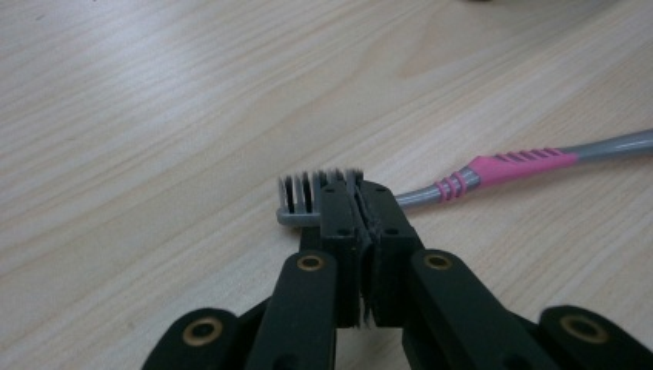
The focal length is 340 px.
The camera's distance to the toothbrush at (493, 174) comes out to 0.121 meters.
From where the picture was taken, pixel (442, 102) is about 0.146 meters away.
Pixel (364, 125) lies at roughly 0.141 meters from the camera.
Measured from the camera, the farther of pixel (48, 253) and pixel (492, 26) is pixel (492, 26).
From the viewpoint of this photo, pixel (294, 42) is 0.168 meters away.
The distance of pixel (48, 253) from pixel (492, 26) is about 0.217 meters.
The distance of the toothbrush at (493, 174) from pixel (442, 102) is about 0.042 meters.
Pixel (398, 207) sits 0.085 meters from the camera.
